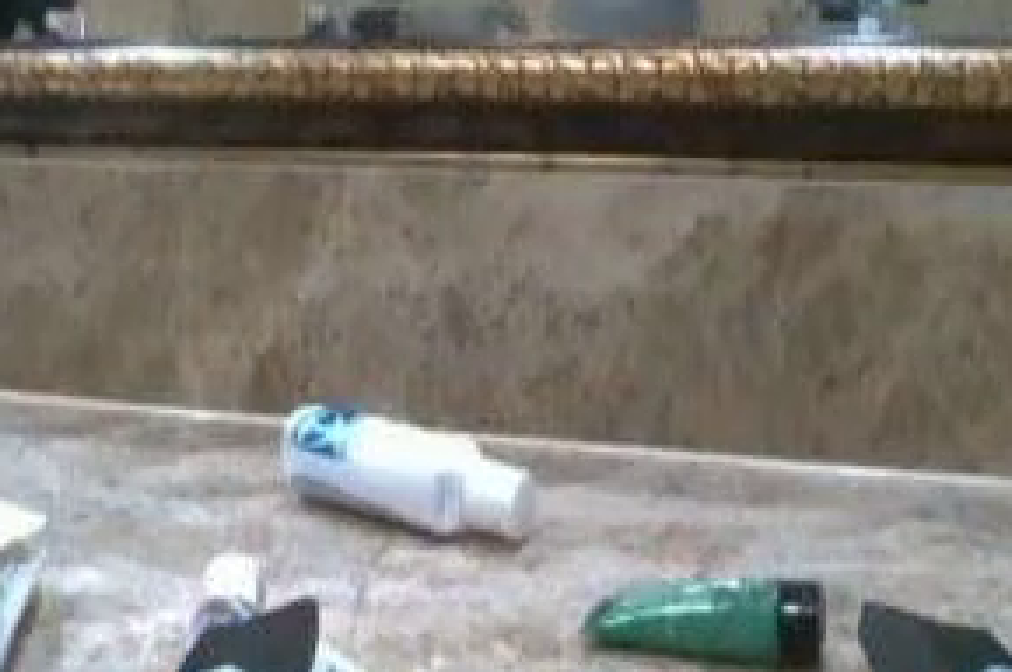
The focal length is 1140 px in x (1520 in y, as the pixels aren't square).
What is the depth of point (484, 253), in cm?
64.4
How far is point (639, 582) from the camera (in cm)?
51.4
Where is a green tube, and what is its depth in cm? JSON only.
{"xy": [758, 624], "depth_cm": 45.7}
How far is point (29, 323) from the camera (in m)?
0.728
